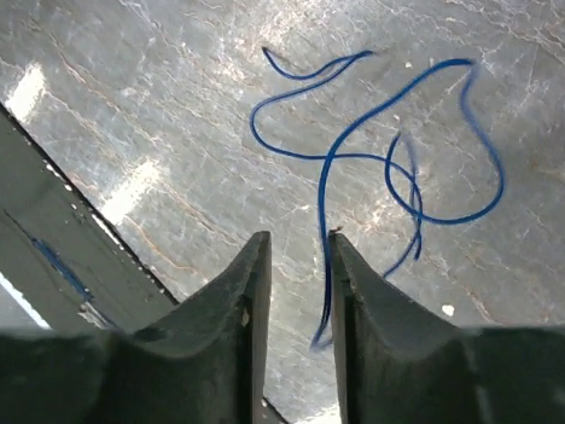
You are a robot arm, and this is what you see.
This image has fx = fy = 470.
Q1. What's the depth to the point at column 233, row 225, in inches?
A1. 11.6 in

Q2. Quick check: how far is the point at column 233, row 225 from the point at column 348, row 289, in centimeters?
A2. 19.8 cm

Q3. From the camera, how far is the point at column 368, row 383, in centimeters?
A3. 7.4 cm

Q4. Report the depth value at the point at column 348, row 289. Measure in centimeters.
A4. 10.1 cm

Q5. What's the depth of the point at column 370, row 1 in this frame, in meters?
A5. 0.217 m

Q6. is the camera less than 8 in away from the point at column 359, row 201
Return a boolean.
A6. false

